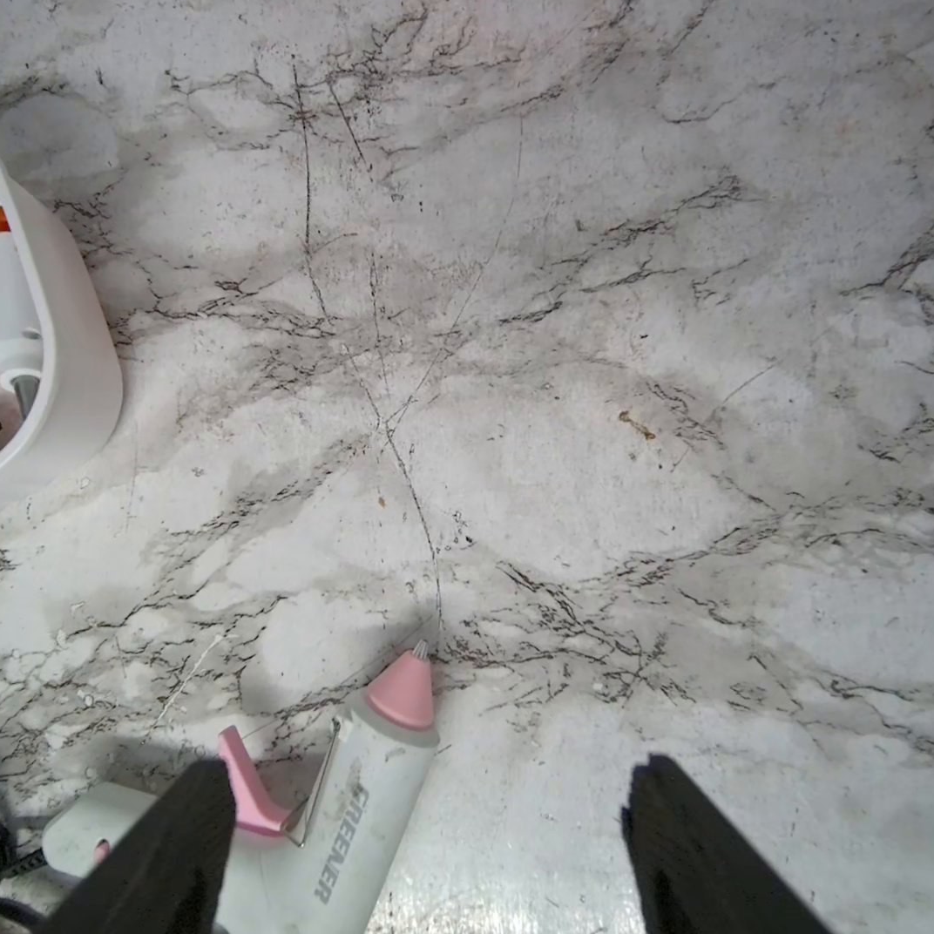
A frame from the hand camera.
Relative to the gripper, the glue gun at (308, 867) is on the left.
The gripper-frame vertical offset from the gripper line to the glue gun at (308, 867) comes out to 6 inches down.
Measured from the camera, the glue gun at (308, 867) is 9 inches away.
